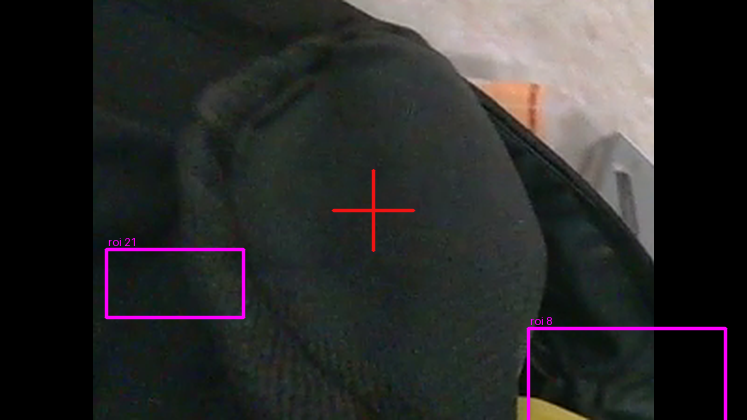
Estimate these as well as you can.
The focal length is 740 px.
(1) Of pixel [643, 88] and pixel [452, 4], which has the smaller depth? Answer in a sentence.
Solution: Measured from the camera, the closer of pixel [643, 88] and pixel [452, 4] is pixel [452, 4].
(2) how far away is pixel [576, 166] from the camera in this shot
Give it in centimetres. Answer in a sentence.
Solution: Looking through the camera, pixel [576, 166] is about 48.3 centimeters away.
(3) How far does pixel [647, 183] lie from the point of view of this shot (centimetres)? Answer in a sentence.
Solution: The depth of pixel [647, 183] is 46.1 centimeters.
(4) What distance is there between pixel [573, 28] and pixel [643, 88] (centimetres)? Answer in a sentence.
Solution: In the real scene, pixel [573, 28] and pixel [643, 88] are separated by 7.8 centimeters, point to point.
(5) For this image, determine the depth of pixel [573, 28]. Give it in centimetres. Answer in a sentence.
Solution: The distance between the camera and pixel [573, 28] comes out to 52.2 centimeters.
